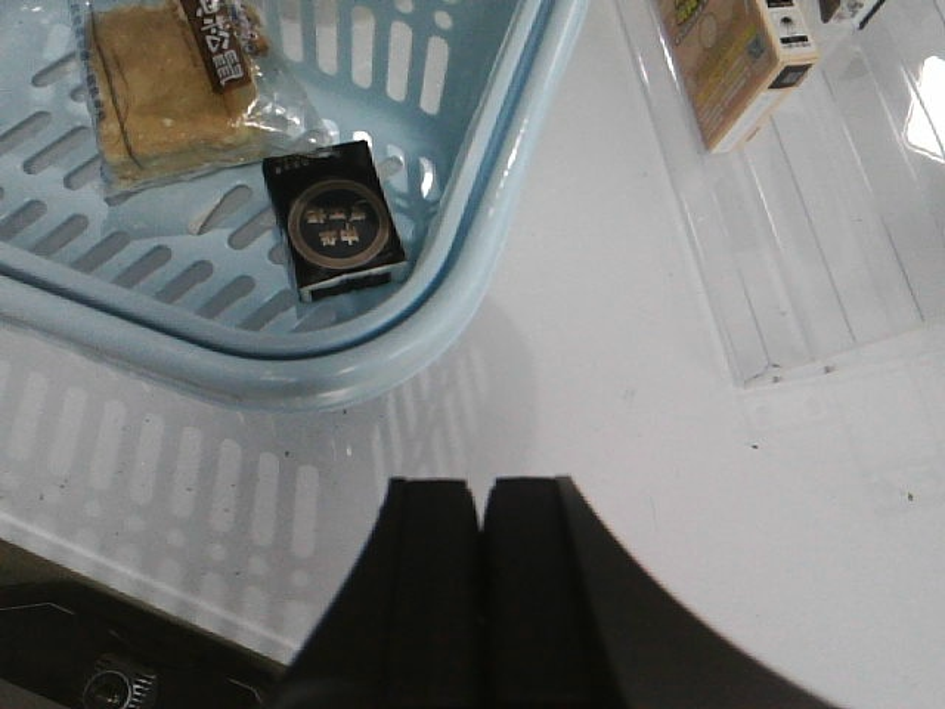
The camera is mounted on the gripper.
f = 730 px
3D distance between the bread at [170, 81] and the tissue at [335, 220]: 10.0 cm
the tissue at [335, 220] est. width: 5.4 cm
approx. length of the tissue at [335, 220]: 7.5 cm
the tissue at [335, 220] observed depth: 36.2 cm
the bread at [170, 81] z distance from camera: 35.0 cm
